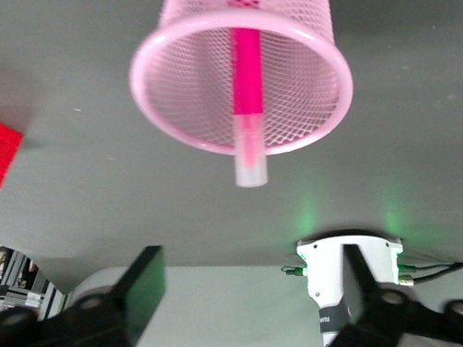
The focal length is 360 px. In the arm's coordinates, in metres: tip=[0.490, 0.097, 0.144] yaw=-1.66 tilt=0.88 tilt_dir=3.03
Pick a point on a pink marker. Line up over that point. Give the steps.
Pink marker: pixel (246, 75)
Spot straight below the gripper: (266, 47)
Gap right in the picture: about -0.005 m
Gap up in the picture: about 0.051 m, ignoring height (the point only appears below the landing spot because of the viewpoint)
Picture right, in the arm's axes = (cos(yaw), sin(yaw)) = (cos(-1.66), sin(-1.66)) = (-0.089, -0.996)
Picture up, in the arm's axes = (-sin(yaw), cos(yaw)) = (0.996, -0.089)
Move = gap right * picture right + gap up * picture up = -0.005 * (-0.089, -0.996) + 0.051 * (0.996, -0.089) = (0.051, 0.000) m
New position = tip + move = (0.490, 0.097) + (0.051, 0.000) = (0.541, 0.097) m
Distance to move = sqrt(0.051^2 + 0.000^2) = 0.051 m
Lined up to begin with (within 0.02 m)? 0.051 >= 0.02, so no
